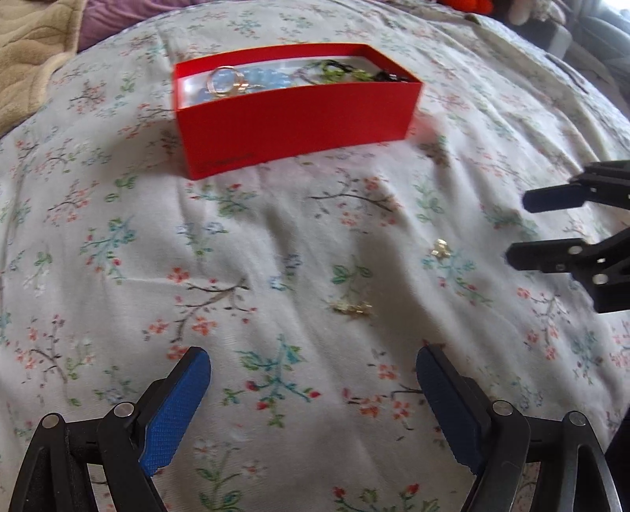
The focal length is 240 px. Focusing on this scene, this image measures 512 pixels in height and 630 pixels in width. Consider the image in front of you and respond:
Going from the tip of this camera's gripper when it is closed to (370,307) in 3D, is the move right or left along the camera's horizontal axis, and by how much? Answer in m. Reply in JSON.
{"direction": "right", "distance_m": 0.029}

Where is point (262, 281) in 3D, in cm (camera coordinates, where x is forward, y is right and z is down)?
(14.9, -2.8, 0.9)

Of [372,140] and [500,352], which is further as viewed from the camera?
[372,140]

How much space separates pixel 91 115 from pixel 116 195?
0.597 feet

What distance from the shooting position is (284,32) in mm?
308

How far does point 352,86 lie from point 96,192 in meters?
0.20

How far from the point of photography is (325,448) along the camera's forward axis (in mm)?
107

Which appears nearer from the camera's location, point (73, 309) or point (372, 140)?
point (73, 309)

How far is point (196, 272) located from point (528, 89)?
55.5 cm

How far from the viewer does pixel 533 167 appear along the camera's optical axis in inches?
8.83

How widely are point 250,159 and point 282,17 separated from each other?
0.32 m

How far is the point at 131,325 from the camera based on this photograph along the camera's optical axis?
126 millimetres

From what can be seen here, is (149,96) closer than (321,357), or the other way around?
(321,357)

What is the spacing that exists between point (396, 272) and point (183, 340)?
0.389 feet

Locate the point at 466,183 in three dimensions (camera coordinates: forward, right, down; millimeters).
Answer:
(199, 118, -64)

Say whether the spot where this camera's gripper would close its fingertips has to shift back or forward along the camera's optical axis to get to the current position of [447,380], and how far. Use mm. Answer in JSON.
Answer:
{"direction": "back", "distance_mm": 49}

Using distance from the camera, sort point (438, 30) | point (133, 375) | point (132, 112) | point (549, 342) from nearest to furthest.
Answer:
point (133, 375)
point (549, 342)
point (132, 112)
point (438, 30)

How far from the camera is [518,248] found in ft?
0.47

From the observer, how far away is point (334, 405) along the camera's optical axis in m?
0.12

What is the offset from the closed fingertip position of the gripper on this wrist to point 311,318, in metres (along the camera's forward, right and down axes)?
(0.012, -0.002, -0.008)

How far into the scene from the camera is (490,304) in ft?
0.49

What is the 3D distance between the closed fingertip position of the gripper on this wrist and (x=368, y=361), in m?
0.03

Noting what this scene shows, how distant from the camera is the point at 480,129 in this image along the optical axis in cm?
24.1

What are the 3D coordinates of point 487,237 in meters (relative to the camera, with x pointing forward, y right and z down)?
(0.178, 0.122, -0.019)

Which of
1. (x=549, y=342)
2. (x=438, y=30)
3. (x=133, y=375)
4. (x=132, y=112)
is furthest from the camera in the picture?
(x=438, y=30)

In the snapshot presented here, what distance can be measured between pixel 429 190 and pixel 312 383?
15.3 centimetres

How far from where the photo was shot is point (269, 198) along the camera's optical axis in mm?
173
